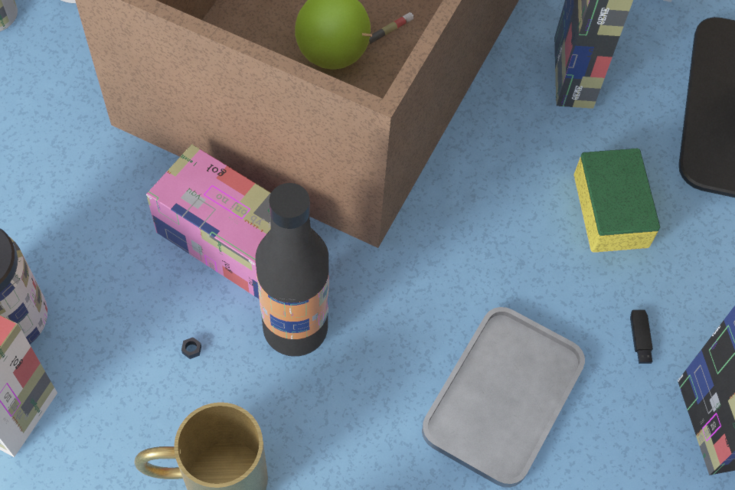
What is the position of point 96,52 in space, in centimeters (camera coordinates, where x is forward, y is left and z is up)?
(103.6, 24.6, 17.5)

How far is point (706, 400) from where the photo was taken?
3.215 feet

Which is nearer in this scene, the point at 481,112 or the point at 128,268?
the point at 128,268

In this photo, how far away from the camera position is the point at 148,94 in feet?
3.47

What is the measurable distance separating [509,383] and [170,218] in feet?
1.12

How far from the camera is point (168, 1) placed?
1.11 m

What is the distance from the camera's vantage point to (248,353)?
3.402 feet

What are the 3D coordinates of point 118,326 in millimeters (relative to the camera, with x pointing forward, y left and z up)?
(1045, 228, -75)

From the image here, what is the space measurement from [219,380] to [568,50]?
18.35 inches

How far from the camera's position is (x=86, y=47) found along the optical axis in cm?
119.1

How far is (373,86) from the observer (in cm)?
117.7

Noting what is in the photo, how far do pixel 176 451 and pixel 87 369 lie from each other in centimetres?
17.3

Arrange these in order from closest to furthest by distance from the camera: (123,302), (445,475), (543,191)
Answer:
(445,475), (123,302), (543,191)

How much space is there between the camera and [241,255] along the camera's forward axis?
100.2 cm

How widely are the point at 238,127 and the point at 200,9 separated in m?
0.23

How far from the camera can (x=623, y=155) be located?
1104 mm

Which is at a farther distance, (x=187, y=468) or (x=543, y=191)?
(x=543, y=191)
